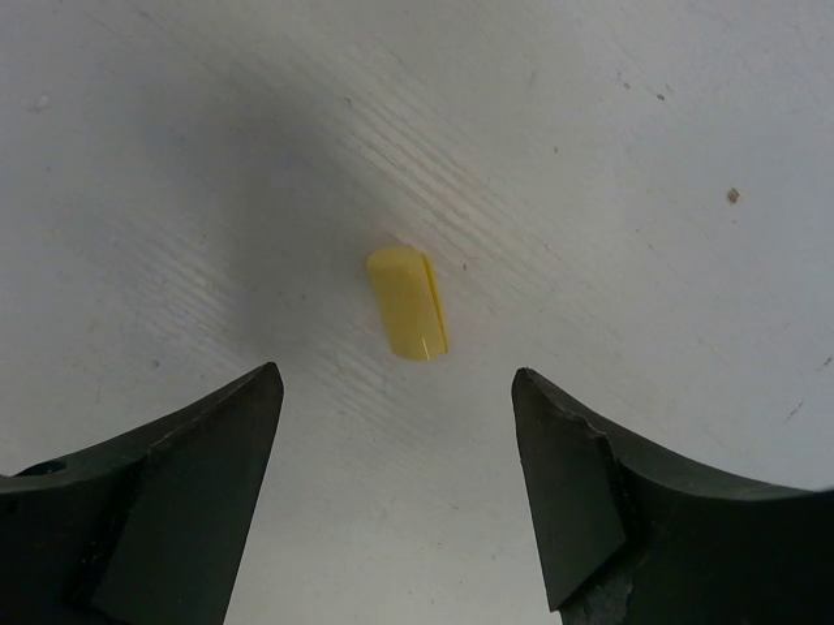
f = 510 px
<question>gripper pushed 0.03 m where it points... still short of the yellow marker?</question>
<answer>Yes</answer>
